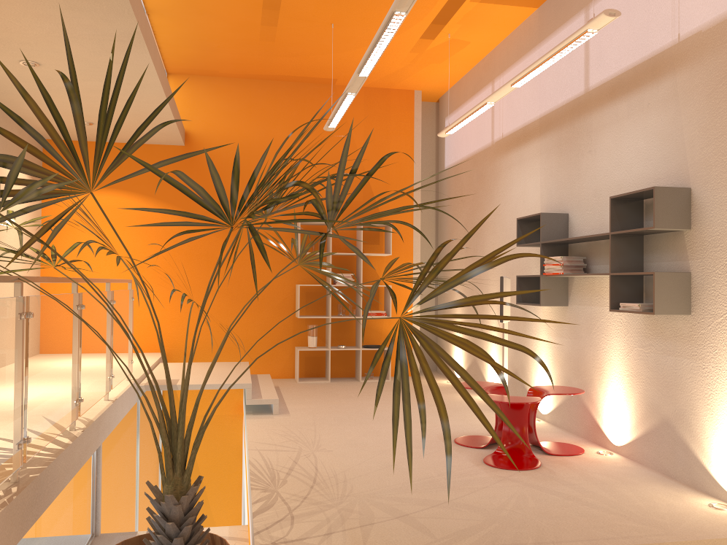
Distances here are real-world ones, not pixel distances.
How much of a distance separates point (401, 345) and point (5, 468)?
168 centimetres

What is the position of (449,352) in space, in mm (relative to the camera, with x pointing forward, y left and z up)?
(8542, -1131, -1049)

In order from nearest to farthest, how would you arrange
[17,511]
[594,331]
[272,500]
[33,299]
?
1. [17,511]
2. [33,299]
3. [272,500]
4. [594,331]

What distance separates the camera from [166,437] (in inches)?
114

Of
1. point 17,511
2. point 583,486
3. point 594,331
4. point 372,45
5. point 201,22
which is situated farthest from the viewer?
point 201,22

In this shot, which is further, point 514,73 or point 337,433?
point 514,73

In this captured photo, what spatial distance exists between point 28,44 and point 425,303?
599 centimetres

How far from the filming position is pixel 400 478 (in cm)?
410

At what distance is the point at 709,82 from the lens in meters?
3.88

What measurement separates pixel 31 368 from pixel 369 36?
16.9ft

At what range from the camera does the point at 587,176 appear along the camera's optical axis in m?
5.22

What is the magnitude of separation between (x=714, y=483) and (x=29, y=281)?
12.5 feet

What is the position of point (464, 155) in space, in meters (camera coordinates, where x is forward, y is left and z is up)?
(8.06, -1.26, 1.45)

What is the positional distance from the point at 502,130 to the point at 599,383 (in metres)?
3.06

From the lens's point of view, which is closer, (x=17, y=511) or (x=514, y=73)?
(x=17, y=511)

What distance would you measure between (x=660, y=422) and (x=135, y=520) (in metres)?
4.69

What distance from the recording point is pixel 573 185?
5.44 meters

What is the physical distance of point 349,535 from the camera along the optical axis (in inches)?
125

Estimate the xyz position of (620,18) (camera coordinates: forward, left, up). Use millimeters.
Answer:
(4798, -1899, 1880)

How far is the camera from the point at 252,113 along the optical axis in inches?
327

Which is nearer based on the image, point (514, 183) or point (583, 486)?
point (583, 486)

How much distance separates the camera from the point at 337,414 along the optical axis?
6.07 meters

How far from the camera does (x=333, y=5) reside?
609 cm
